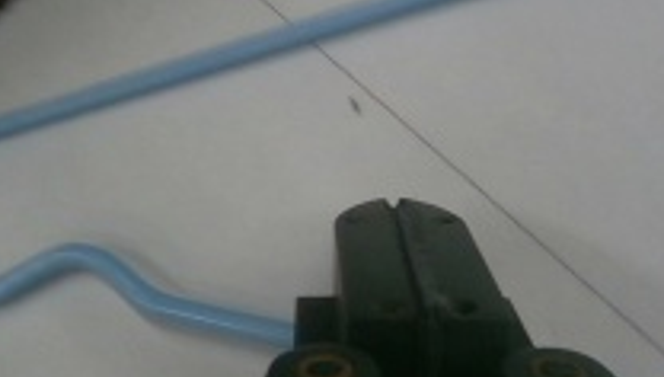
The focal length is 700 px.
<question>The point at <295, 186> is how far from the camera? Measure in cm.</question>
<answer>12.7</answer>
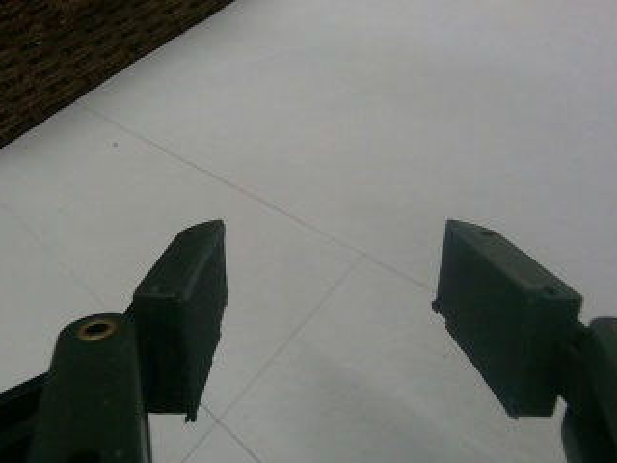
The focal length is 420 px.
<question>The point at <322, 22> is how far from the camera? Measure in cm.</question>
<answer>35.0</answer>
